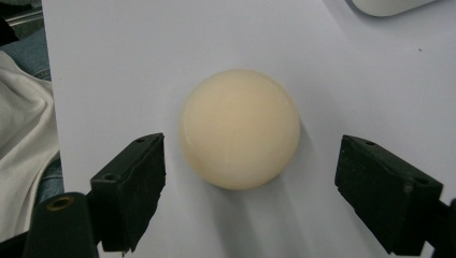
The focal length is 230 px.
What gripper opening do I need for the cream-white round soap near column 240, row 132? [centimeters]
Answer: Maybe 6.4 cm.
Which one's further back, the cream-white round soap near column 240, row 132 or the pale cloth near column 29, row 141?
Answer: Looks like the pale cloth.
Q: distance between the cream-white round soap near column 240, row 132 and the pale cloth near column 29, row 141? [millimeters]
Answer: Just about 239 mm.
